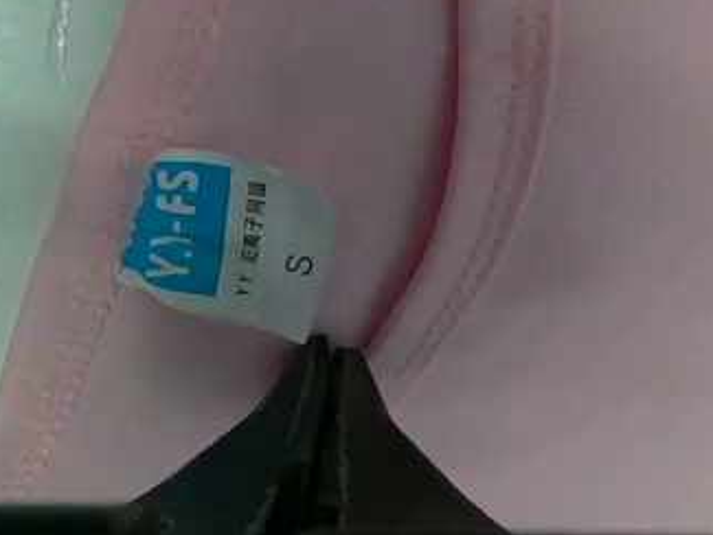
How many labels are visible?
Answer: One
Width across the neck tag at <229, 242>, please. (Unit: meters) Round it.
Answer: 0.03 m, roughly.
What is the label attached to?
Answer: the pink fabric
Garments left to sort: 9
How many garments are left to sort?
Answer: There are 9 garments left to sort.
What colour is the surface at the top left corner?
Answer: pale green
